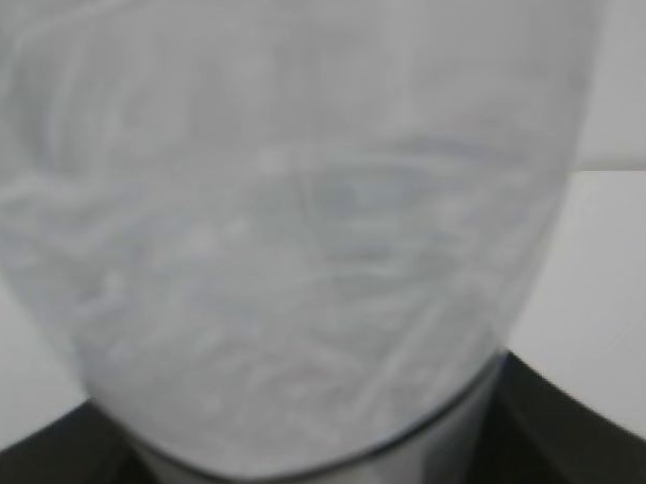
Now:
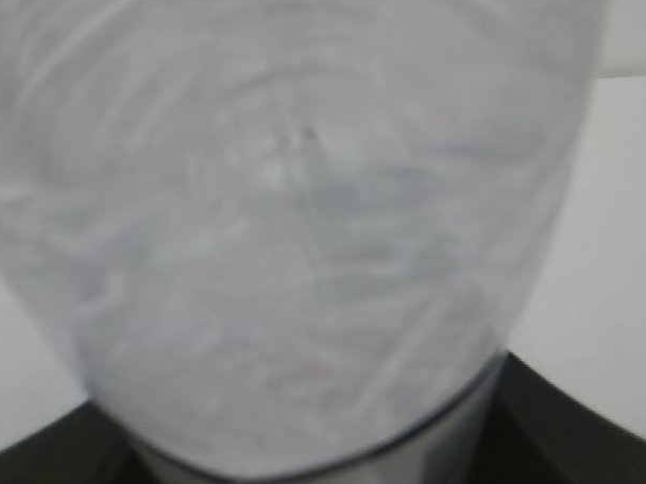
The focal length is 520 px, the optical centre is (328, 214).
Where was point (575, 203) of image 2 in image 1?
[605, 345]
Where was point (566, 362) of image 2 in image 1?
out of view
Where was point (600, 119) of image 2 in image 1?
[630, 224]
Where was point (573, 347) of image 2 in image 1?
out of view
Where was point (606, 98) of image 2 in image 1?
[635, 194]
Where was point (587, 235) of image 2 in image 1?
[621, 395]
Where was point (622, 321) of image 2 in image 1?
out of view
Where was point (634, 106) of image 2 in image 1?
out of view
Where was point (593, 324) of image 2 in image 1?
out of view
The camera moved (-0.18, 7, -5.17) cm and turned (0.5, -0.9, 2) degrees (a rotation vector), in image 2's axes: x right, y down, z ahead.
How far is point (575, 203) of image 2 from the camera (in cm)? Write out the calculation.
Match in image 1: (605, 345)
Lens distortion: small
Without the rotation = (605, 345) rotated by (-0.5, 0.9, -2) degrees = (621, 341)
Disparity in y = 341 − 203 = 138 px
Pixels from centre = 341 − 214 = 127 px
Depth = (focal length × move down − pixels from centre × move ahead) ÷ disparity = (520 × 7 − 127 × (-5.17)) ÷ 138 = (3640 − (-656.59)) ÷ 138 = 4296.59 ÷ 138 = 31.1 cm
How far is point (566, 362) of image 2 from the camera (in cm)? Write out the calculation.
Match in image 1: out of view, so can't triangulate
Depth by eye ≈ 23.6 cm
